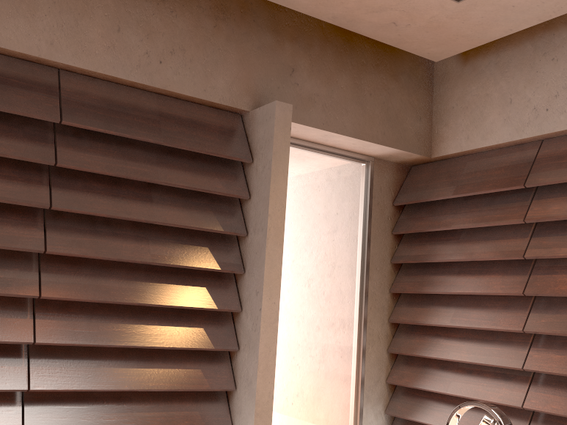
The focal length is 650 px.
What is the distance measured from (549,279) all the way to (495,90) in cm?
116

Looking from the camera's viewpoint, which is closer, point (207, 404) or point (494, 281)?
point (207, 404)

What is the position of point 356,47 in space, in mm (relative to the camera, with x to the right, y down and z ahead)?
(437, -989, 3908)

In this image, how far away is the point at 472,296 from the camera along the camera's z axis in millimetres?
3791

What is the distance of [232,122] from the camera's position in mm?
3420

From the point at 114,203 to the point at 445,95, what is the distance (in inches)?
90.0

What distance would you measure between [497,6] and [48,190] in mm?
2279

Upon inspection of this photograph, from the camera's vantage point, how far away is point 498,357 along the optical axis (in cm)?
350

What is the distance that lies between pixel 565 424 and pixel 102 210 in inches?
95.4

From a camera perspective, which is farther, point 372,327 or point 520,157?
point 372,327

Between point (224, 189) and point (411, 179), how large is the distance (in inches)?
62.6

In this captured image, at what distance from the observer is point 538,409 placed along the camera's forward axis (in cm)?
325

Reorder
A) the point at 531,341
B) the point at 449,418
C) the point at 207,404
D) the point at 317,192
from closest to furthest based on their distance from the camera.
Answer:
1. the point at 449,418
2. the point at 207,404
3. the point at 531,341
4. the point at 317,192

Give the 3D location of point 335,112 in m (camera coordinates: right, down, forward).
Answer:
(0.30, -0.58, 3.77)

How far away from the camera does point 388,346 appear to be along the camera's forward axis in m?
4.17

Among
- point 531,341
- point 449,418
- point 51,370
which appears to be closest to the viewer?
point 449,418

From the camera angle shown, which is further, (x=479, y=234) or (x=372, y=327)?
(x=372, y=327)

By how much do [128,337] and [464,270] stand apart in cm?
200

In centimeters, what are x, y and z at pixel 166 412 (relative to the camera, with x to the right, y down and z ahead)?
(-54, 92, 299)

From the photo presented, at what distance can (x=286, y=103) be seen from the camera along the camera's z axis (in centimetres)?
326

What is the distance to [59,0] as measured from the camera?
2.90m

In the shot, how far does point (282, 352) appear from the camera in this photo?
3.75 metres

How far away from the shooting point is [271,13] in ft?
11.7
